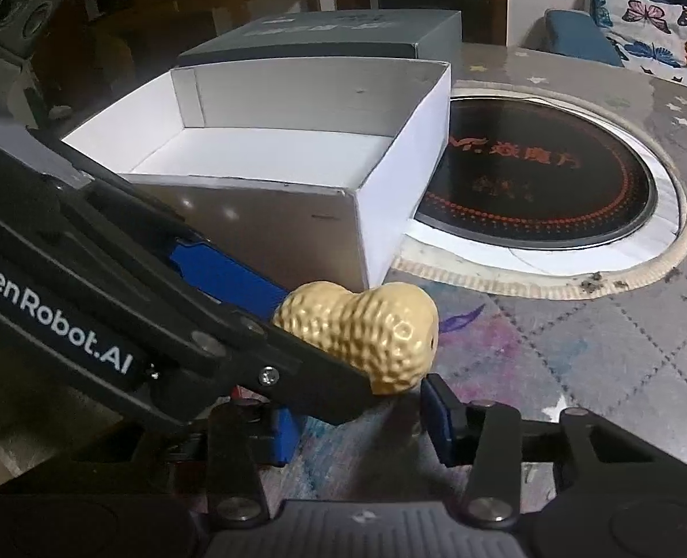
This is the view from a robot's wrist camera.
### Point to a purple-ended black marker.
no purple-ended black marker in view

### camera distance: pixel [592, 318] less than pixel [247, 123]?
yes

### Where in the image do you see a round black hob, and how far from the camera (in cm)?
[536, 181], 27.8 cm

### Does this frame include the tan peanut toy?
yes

